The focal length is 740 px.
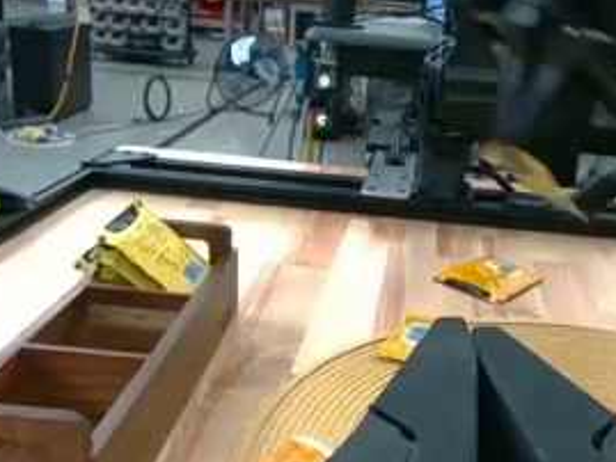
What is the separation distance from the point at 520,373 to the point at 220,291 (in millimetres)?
428

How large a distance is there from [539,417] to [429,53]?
2.195ft

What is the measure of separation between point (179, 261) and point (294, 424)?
0.138m

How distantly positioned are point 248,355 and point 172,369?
0.106 m

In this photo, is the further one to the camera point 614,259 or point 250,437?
point 614,259

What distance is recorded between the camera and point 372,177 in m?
0.798

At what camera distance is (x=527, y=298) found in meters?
0.601

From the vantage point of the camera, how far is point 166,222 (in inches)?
20.74

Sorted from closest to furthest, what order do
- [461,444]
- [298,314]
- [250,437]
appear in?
[461,444] → [250,437] → [298,314]

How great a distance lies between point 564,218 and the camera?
2.413 ft

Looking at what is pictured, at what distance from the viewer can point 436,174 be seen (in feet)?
2.528

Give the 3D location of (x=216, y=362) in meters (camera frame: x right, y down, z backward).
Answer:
(-0.059, 0.088, -0.509)

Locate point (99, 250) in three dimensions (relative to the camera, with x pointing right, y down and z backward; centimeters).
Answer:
(-12.8, 1.2, -48.6)

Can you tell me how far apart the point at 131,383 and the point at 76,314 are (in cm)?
10.5

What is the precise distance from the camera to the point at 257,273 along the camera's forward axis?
0.627 meters

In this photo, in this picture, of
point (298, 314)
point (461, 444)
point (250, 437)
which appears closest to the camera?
point (461, 444)

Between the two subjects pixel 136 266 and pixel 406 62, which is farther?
pixel 406 62

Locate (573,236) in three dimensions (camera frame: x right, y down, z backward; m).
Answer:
(0.269, 0.006, -0.723)

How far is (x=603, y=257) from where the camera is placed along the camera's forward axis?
0.675 metres

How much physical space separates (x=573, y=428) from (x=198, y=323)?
39.3cm

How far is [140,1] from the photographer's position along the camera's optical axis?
177.40 inches

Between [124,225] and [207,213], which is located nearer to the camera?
[124,225]

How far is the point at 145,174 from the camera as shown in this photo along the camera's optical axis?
2.693 ft
